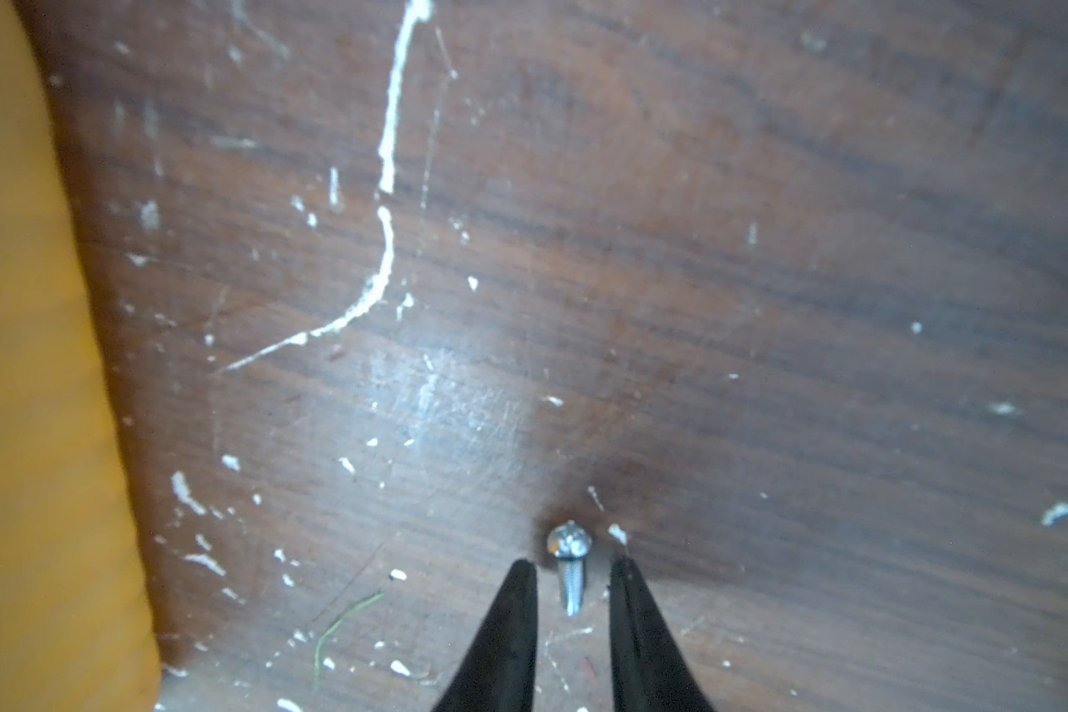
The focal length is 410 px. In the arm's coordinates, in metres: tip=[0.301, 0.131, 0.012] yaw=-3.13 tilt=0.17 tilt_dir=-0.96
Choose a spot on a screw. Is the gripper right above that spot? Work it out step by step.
Screw: pixel (570, 570)
Where the gripper would land: (569, 579)
Offset right in the picture ≈ 0.001 m
Offset up in the picture ≈ 0.003 m
Picture right, in the arm's axes = (cos(yaw), sin(yaw)) = (cos(-3.13), sin(-3.13)) = (-1.000, -0.012)
Picture up, in the arm's axes = (-sin(yaw), cos(yaw)) = (0.012, -1.000)
Move = offset right * picture right + offset up * picture up = 0.001 * (-1.000, -0.012) + 0.003 * (0.012, -1.000) = (-0.001, -0.003) m
New position = tip + move = (0.301, 0.131) + (-0.001, -0.003) = (0.300, 0.128) m
Length of the move = sqrt((-0.001)^2 + (-0.003)^2) = 0.003 m
Lined up (within 0.02 m)? 0.003 < 0.02, so yes
